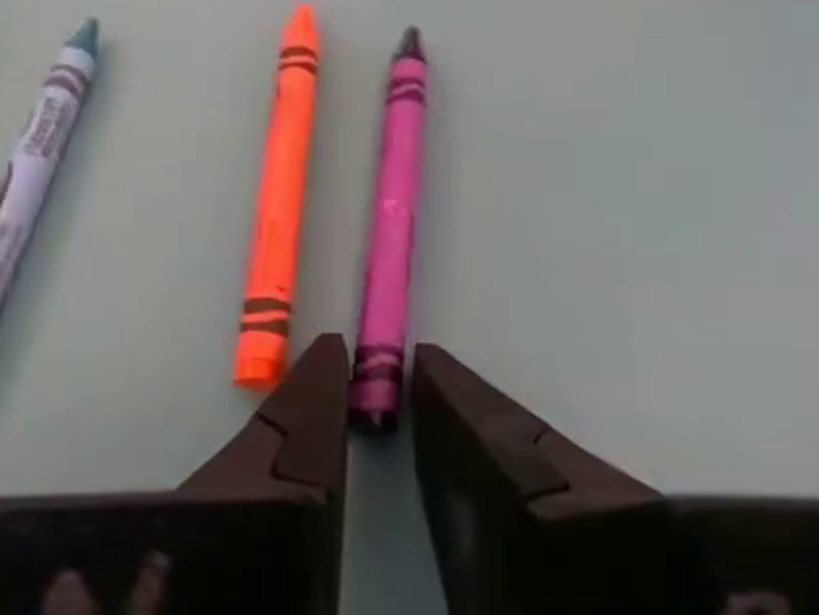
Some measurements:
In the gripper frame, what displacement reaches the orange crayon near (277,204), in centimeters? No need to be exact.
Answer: left by 2 cm, then up by 3 cm, then forward by 1 cm
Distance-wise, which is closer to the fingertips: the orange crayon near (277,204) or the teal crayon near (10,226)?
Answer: the orange crayon
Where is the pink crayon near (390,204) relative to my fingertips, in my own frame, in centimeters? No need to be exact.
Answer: right by 0 cm, then up by 3 cm, then forward by 1 cm
